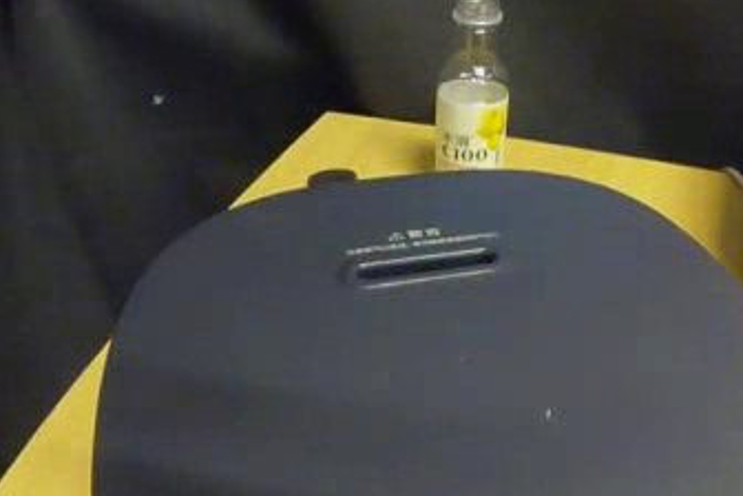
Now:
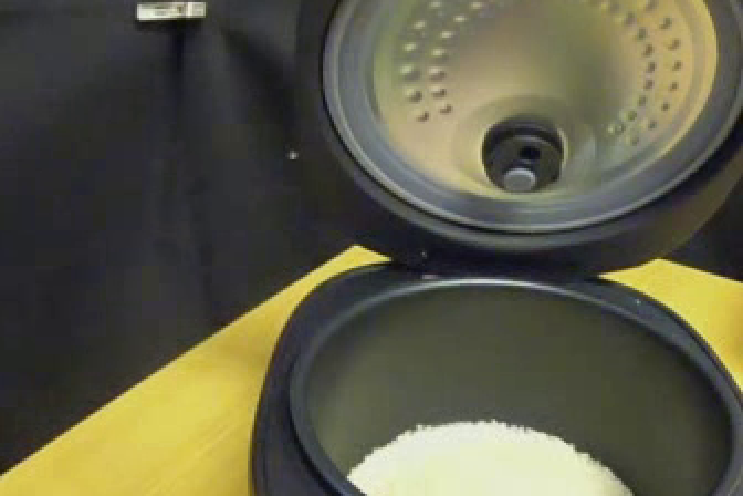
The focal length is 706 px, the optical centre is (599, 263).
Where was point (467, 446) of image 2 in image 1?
hidden
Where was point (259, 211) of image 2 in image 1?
[140, 167]
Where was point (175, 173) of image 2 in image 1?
[37, 149]
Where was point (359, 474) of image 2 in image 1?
out of view
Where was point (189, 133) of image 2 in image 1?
[40, 103]
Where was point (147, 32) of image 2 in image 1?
out of view
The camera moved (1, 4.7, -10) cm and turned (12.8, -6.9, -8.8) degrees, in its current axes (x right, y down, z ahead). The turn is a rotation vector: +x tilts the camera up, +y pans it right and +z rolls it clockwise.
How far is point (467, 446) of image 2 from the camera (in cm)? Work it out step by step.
In image 1: hidden, so can't triangulate
Estimated depth ≈ 39.5 cm
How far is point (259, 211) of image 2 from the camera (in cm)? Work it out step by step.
In image 1: (140, 167)
Lens distortion: too large to triangulate
Estimated depth ≈ 93.5 cm
